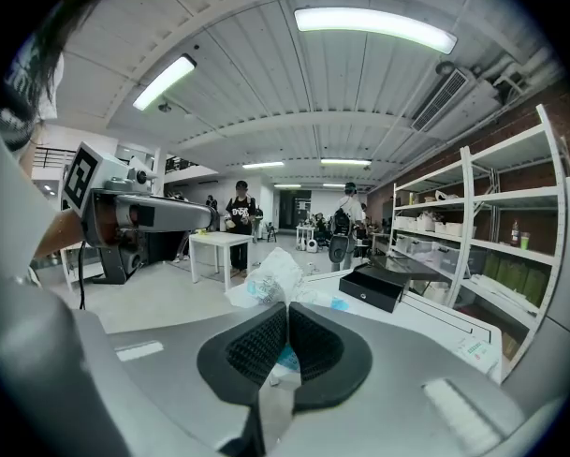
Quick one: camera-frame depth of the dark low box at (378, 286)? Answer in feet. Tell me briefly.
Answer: About 1.7 feet.
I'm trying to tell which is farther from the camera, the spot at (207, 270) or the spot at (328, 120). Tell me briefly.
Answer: The spot at (207, 270) is the farther one.
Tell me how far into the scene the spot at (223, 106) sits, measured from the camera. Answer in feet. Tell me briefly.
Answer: It's roughly 6.2 feet from the lens.
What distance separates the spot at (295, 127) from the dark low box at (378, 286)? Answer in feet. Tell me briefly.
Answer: Close to 10.1 feet.
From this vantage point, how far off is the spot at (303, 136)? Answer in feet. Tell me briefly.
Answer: The depth is 9.4 feet.
